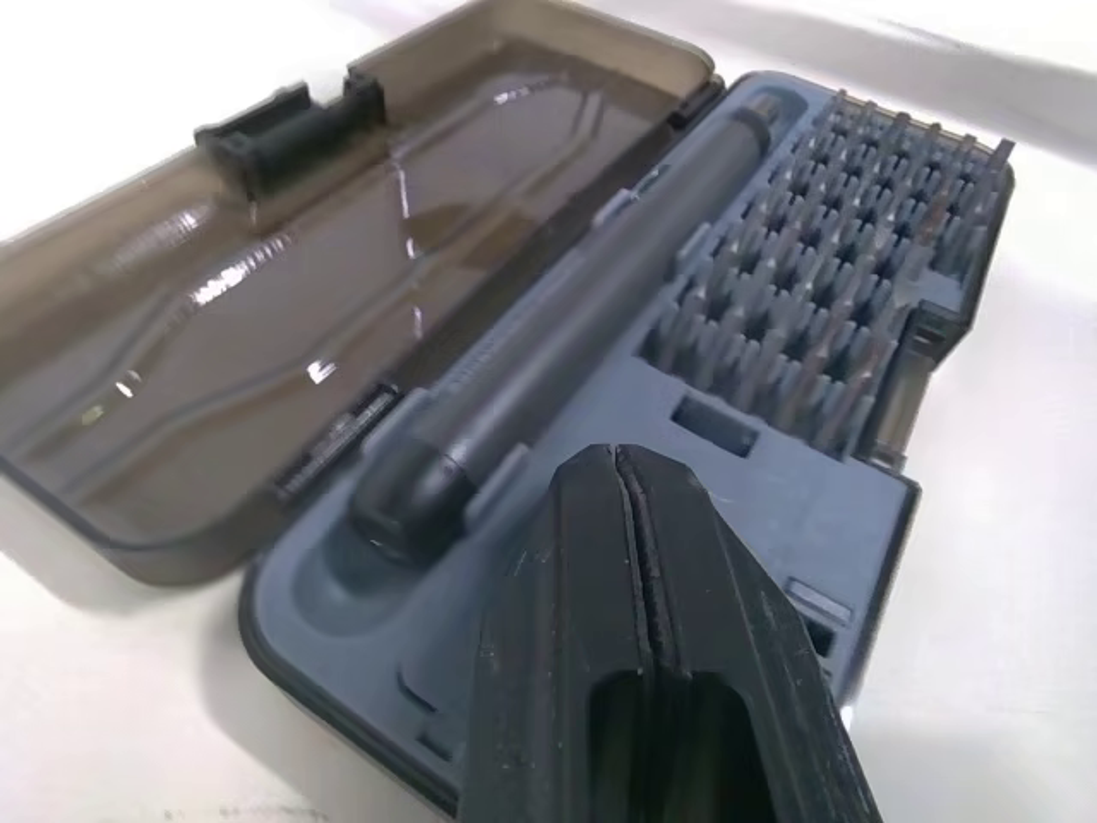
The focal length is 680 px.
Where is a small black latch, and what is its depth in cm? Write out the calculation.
Location: (264, 146)
Edges: (221, 167), (383, 89)
Span in the image = √((383 - 221)² + (167 - 89)²) = 180 px
Physical span ≈ 4.9 cm
Depth = focal length · physical span / span in the image = 680 · 4.9 / 180 = 18.5 cm
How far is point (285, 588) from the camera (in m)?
0.095
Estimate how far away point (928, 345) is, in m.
0.136
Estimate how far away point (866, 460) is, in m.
0.114
